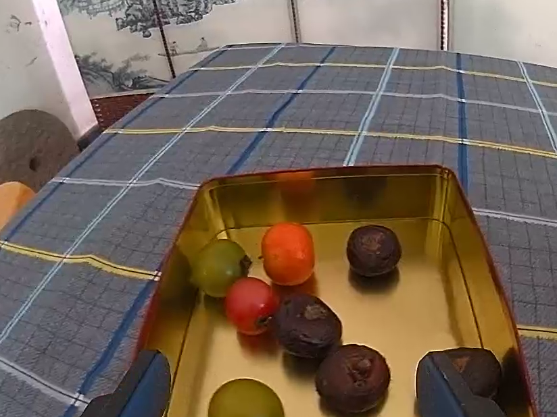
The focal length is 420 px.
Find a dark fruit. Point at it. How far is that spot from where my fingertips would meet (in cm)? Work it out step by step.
Where the fingertips would meet: pixel (290, 353), depth: about 13.1 cm
Dark fruit: pixel (355, 374), depth: about 19.1 cm
Forward = object depth - fingertip depth = 19.1 - 13.1 = 6.0 cm
Right of the fingertips: about 3.1 cm
Down from the fingertips: about 2.7 cm
Total distance = sqrt(forward^2 + right^2 + down^2) = sqrt(6.0^2 + 3.1^2 + 2.7^2) = 7.3 cm
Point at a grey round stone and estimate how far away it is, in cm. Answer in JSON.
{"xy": [28, 146], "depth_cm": 134.1}
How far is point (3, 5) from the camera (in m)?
1.125
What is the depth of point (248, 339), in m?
0.241
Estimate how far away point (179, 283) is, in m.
0.241
